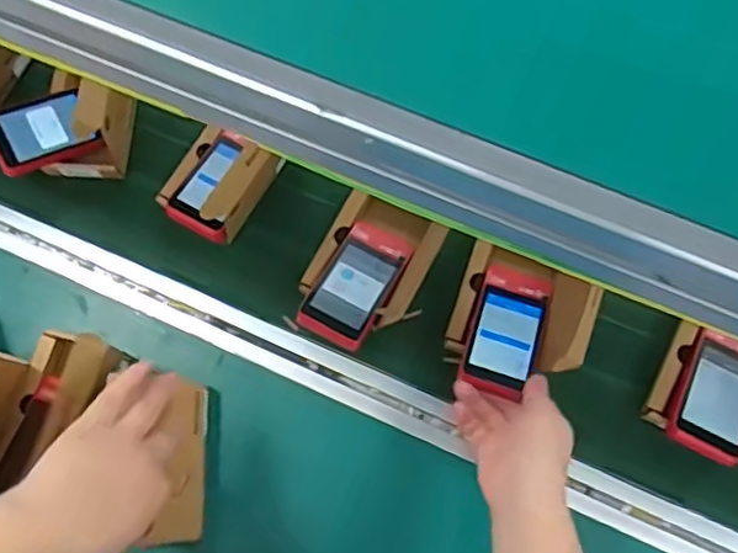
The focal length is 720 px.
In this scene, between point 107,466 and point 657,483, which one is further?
point 657,483

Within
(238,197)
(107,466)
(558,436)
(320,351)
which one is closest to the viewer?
(107,466)

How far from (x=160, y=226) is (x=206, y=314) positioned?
0.100 meters

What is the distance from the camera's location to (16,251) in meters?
0.700

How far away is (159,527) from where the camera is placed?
1.829 ft

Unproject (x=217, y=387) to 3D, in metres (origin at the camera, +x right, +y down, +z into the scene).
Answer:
(-0.139, 0.102, 0.658)

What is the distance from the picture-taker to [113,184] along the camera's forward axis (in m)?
0.713

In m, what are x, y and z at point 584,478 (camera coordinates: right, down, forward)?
(0.191, 0.179, 0.638)

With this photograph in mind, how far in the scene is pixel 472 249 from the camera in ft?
2.229

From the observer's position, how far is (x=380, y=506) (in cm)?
62.2

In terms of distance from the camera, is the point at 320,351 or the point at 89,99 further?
the point at 320,351

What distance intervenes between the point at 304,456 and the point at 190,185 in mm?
274

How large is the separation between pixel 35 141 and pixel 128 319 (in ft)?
0.650

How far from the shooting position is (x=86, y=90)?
609 mm

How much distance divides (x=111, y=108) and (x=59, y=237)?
16.1cm

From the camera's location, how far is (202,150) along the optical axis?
0.702m

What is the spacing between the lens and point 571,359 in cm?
56.4

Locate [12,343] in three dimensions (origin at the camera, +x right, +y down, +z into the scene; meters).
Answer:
(-0.336, 0.063, 0.673)

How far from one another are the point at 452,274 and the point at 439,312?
0.038 m

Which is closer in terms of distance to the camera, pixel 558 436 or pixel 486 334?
pixel 558 436

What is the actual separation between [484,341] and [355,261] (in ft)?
0.457

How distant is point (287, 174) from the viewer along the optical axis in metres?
0.723

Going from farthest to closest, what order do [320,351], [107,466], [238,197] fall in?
[320,351] > [238,197] > [107,466]
